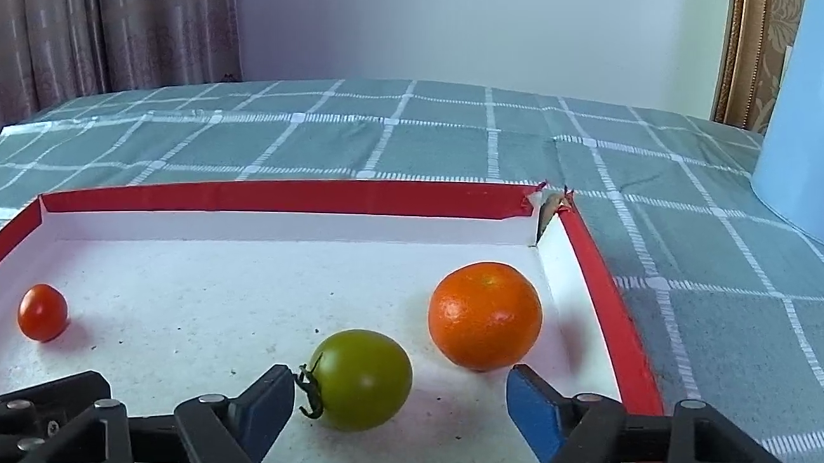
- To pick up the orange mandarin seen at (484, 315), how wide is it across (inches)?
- That'd be about 1.7 in.
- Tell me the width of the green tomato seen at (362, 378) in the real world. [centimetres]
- Probably around 3.4 cm.
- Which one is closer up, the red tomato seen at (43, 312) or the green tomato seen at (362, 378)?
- Pretty sure it's the green tomato.
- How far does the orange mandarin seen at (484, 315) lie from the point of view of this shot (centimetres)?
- It's about 17.0 cm away.
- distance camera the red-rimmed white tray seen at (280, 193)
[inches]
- 9.7 in or so.
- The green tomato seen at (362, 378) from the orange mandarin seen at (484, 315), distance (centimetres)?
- They're about 5.2 cm apart.
